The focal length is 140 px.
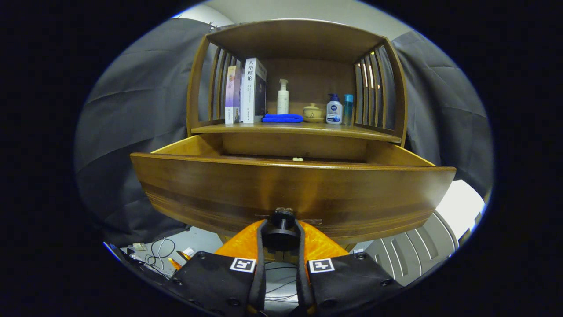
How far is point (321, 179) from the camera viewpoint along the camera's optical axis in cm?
11.6

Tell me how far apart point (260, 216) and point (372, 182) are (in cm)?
11.6

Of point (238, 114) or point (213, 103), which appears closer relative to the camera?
point (213, 103)

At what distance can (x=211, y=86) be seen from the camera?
0.34m

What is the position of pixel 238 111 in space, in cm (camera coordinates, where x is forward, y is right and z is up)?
(43.9, -15.6, 20.4)

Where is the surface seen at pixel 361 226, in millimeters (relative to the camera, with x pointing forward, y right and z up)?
(137, 90, -84)

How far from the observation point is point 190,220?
6.20 inches

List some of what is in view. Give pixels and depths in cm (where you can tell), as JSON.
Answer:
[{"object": "black drawer knob", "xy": [281, 226]}, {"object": "folded blue cloth", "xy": [283, 118], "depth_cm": 45.2}, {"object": "white pump bottle", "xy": [283, 98], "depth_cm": 47.8}, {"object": "small lidded bowl", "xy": [312, 112], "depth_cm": 47.2}]

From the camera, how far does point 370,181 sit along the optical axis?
0.11 m

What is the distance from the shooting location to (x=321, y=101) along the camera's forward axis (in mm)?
554

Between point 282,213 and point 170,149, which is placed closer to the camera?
point 282,213

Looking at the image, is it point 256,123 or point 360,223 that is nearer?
point 360,223

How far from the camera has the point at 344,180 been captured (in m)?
0.11

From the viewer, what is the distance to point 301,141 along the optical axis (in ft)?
1.38

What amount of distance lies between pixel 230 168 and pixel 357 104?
606mm

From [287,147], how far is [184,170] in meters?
0.33

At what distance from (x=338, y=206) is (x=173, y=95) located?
1.03 meters

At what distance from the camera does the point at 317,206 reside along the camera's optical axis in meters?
0.13
